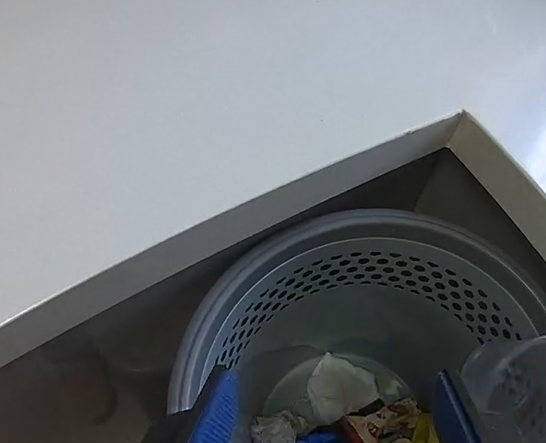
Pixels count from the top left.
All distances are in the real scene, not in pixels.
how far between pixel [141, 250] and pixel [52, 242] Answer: 5.0cm.
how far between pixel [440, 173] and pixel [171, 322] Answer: 22.5cm.
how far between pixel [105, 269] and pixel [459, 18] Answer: 32.6cm.
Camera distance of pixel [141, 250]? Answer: 21.2cm.
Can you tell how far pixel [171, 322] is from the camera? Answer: 31.3cm.
